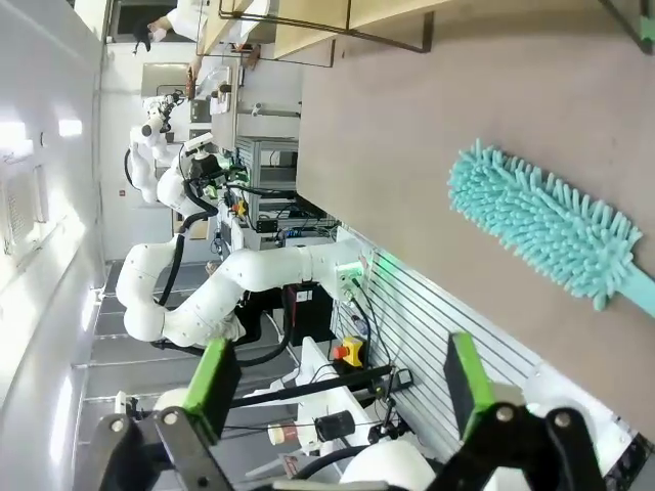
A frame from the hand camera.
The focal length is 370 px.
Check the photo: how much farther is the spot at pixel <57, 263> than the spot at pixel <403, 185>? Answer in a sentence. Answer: The spot at pixel <57, 263> is 243.3 centimeters farther back.
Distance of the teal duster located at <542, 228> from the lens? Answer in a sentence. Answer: I'd estimate 40.0 centimeters.
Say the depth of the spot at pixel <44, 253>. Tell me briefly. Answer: Somewhere near 275.5 centimeters.
